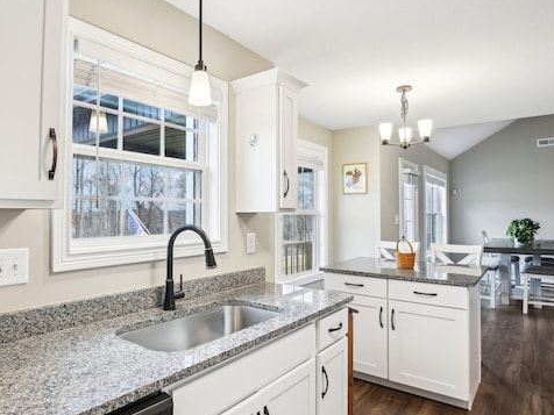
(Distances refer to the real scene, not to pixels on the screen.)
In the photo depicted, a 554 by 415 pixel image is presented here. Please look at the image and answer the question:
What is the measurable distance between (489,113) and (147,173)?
3.87m

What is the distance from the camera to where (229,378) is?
1.20m

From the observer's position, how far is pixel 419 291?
2.65 m

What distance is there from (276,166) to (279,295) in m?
0.70

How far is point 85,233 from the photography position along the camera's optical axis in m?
1.56

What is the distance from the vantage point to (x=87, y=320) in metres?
1.40

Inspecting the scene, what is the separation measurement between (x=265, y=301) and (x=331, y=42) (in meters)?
1.71

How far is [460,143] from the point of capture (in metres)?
7.72

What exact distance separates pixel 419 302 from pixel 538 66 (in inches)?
77.9

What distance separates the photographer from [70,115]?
4.67 ft

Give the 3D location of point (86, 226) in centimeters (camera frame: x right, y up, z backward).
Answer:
(-83, -8, -157)

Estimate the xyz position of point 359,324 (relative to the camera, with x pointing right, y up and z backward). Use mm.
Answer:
(607, -886, -2885)

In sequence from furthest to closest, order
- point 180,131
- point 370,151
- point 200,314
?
point 370,151 → point 180,131 → point 200,314

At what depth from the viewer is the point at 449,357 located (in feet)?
8.41

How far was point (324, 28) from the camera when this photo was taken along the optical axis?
2298 millimetres

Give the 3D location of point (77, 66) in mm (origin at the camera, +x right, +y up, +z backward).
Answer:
(-831, 585, -1502)

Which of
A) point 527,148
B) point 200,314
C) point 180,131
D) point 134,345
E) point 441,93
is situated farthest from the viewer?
point 527,148

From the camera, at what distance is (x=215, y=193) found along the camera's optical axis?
7.01 feet

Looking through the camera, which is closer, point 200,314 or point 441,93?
point 200,314

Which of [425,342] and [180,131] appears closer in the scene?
[180,131]

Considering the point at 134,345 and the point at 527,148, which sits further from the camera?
the point at 527,148

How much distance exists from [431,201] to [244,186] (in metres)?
6.14

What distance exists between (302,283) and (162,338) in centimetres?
265
